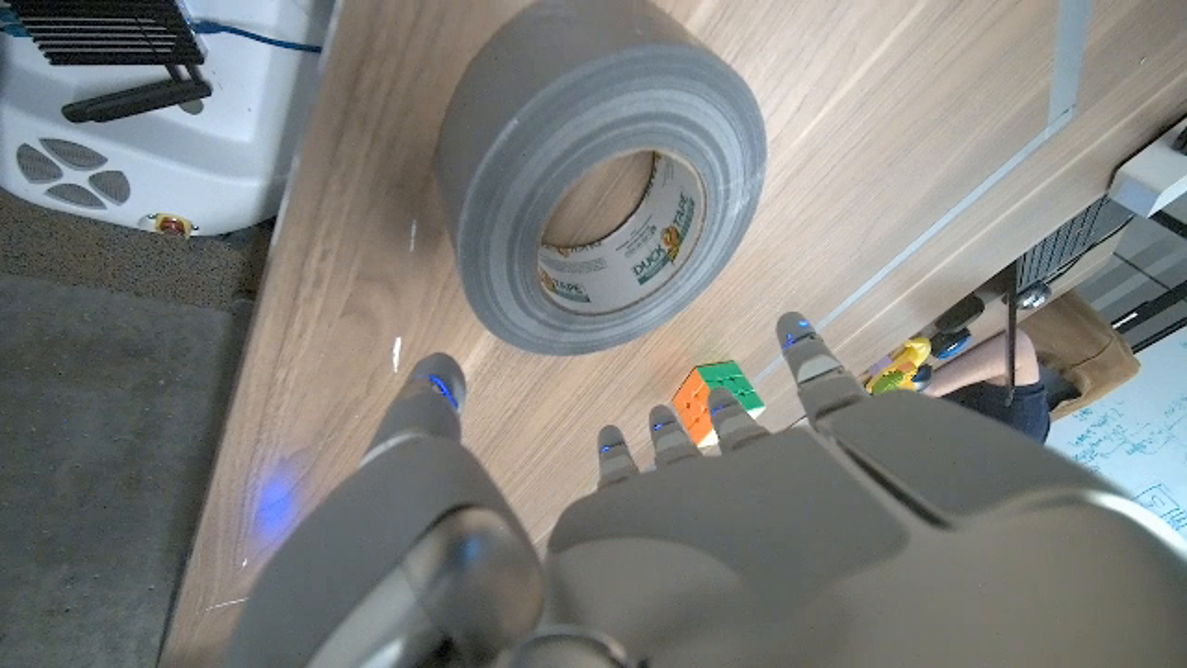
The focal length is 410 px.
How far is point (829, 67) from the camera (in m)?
0.216
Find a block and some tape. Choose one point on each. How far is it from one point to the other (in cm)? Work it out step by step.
Block: at (718, 373), depth ≈ 41.1 cm
Tape: at (590, 86), depth ≈ 12.6 cm
Difference in the image plane ≈ 15.6 cm
Depth difference = 41.1 - 12.6 = 28.5 cm
Straight-line distance = √(difference in the image plane² + depth difference²) = √(15.6² + 28.5²) = 32.5 cm
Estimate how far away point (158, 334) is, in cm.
95.7
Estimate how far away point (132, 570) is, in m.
0.757
